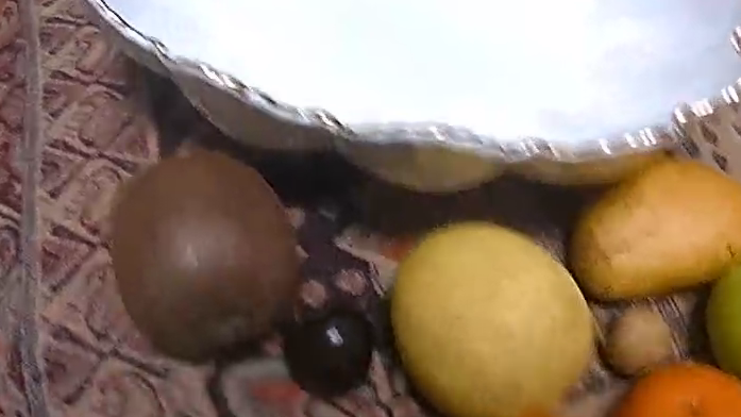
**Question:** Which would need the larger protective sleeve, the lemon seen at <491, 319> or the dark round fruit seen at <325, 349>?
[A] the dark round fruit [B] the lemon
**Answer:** B

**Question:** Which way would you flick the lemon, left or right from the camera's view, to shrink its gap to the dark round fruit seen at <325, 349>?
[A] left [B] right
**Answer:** A

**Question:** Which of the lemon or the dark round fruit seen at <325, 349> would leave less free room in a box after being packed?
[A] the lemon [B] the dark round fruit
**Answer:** A

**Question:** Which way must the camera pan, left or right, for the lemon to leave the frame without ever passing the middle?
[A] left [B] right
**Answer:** A

